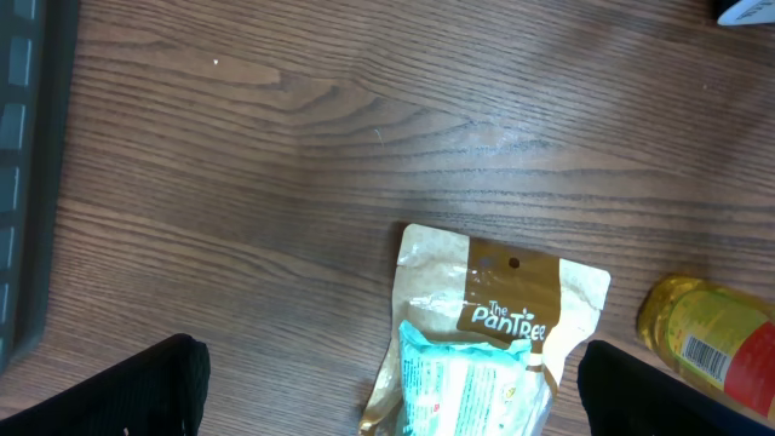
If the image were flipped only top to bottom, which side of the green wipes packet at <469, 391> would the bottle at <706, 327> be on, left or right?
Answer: right
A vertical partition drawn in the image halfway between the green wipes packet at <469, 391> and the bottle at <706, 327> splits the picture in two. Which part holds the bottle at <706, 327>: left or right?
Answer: right
